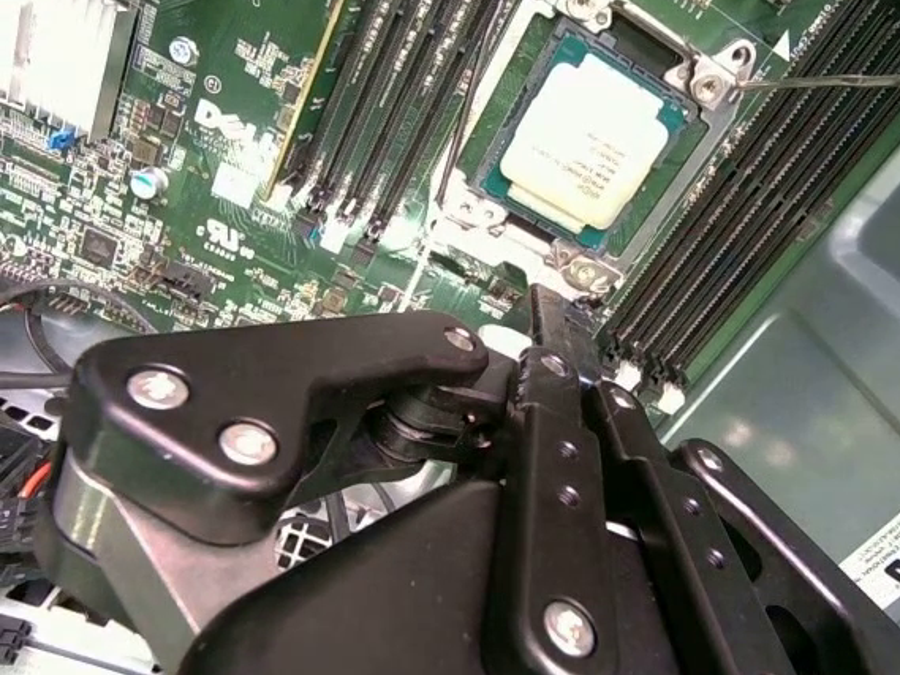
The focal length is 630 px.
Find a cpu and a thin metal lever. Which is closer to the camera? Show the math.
Cpu: at (593, 139), depth ≈ 19.5 cm
Thin metal lever: at (839, 79), depth ≈ 14.9 cm
Comparison: 14.9 < 19.5
Answer: thin metal lever
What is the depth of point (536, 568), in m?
0.068
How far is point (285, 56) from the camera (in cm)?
19.0
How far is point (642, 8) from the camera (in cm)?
18.3
